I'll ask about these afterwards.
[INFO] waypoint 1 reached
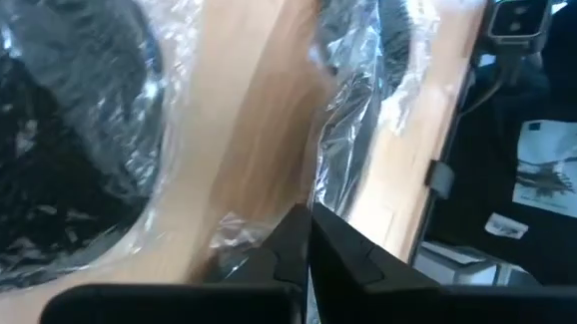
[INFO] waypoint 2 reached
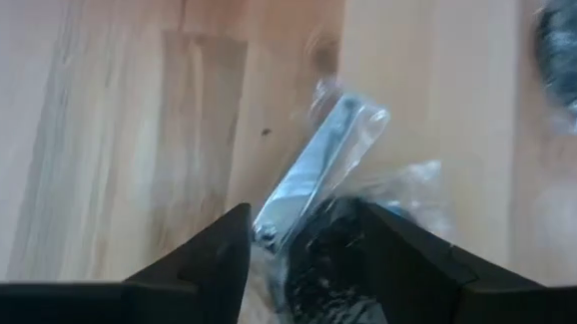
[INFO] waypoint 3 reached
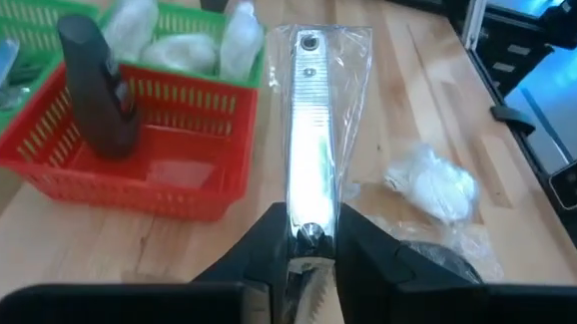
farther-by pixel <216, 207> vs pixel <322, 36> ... 110 millimetres.
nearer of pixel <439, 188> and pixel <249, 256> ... Pixel <249, 256>.
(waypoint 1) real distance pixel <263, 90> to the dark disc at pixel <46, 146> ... 87 millimetres.
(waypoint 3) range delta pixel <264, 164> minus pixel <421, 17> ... -299 millimetres.
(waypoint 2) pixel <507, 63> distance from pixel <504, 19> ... 23 millimetres.
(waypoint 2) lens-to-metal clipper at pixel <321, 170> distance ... 137 millimetres.
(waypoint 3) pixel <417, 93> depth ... 432 millimetres.
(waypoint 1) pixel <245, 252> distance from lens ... 147 millimetres.
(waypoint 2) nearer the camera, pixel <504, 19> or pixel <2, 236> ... Pixel <2, 236>.
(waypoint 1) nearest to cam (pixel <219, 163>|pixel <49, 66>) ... Pixel <49, 66>.
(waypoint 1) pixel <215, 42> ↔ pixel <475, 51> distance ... 306 millimetres.
